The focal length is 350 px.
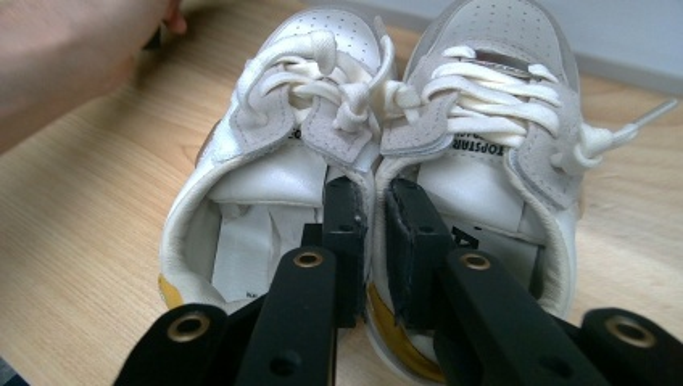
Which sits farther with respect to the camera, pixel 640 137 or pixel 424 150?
pixel 640 137

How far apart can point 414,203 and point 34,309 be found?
8.22 inches

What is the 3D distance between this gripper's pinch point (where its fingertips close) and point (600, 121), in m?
0.134

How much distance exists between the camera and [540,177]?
0.299 feet

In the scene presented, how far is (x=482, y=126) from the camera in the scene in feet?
0.323

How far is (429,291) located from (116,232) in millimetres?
180

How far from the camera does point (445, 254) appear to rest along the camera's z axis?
76 mm

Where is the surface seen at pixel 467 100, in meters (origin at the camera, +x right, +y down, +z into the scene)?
(0.039, -0.028, 0.107)

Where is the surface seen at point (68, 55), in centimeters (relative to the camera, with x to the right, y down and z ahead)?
(-12.2, -6.1, 15.5)

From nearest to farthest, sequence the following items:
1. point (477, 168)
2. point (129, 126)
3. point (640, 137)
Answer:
1. point (477, 168)
2. point (640, 137)
3. point (129, 126)

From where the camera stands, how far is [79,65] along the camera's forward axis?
160mm

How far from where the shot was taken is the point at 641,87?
0.553ft

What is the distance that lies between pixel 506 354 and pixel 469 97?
80mm

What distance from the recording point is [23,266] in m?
0.191

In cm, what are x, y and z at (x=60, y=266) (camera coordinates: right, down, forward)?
(-15.2, 4.0, 18.8)

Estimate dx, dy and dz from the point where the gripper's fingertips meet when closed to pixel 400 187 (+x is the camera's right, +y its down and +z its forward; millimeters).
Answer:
(8, -8, -15)

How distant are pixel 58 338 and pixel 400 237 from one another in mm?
189

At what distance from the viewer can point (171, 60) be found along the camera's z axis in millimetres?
228

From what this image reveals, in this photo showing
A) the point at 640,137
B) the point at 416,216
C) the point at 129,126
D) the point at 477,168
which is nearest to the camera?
the point at 416,216

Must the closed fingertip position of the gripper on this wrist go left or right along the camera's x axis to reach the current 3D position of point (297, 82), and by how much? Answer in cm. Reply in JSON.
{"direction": "left", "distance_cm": 2.2}

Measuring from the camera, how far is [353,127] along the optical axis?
9.8 centimetres

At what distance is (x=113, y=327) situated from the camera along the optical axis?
171 millimetres

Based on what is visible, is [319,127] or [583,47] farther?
[583,47]

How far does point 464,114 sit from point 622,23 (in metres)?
0.136

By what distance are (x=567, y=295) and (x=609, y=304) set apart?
0.069 metres

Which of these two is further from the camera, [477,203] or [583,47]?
[583,47]

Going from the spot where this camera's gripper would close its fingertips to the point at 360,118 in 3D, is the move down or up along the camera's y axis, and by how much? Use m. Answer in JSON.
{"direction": "up", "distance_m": 0.027}
